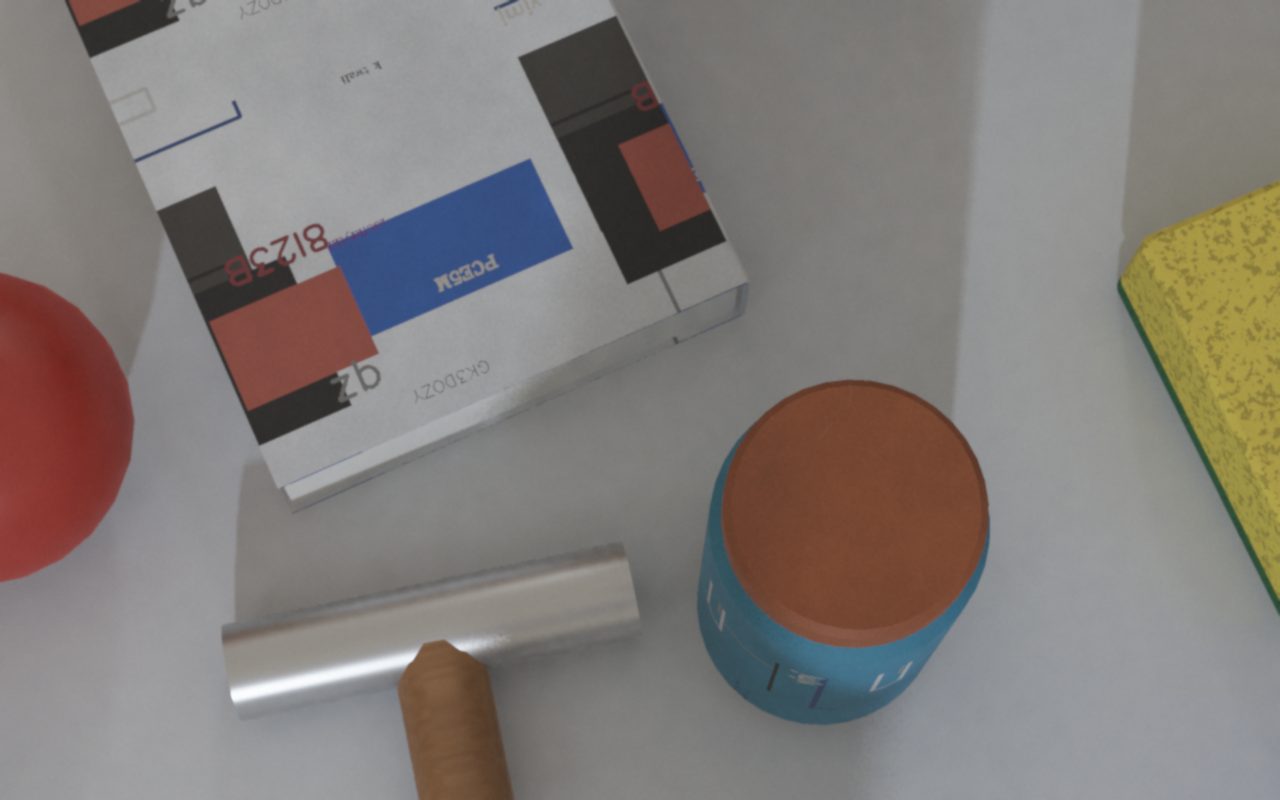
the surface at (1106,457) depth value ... 30 inches
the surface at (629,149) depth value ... 29 inches
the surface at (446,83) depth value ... 29 inches
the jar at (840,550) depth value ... 24 inches
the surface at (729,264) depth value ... 29 inches
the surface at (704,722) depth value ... 29 inches
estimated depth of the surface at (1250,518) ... 29 inches
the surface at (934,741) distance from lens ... 29 inches
